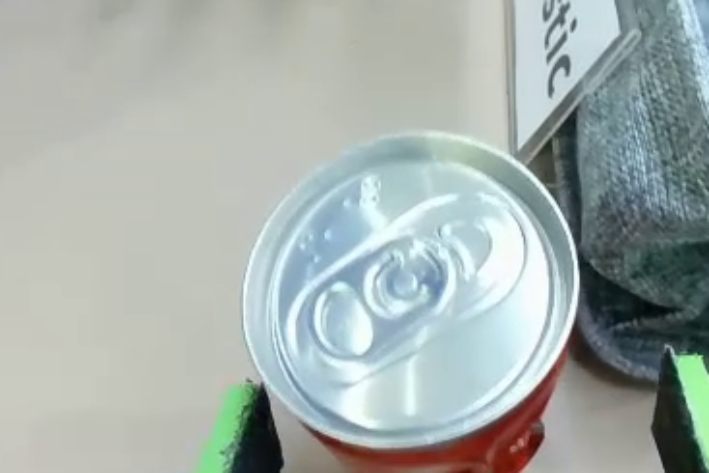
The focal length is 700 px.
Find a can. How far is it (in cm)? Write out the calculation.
Position in the image: (410, 286)
Endpoints: (305, 425), (550, 196)
Span in the image = sqrt((550 - 305)^2 + (425 - 196)^2) = 335 px
Actual span: about 5.0 cm
Distance from the camera = focal length * actual span / span in the image = 700 * 5.0 / 335 = 10.4 cm
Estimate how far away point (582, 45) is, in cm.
22.6
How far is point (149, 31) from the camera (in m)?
0.300
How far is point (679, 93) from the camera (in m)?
0.164
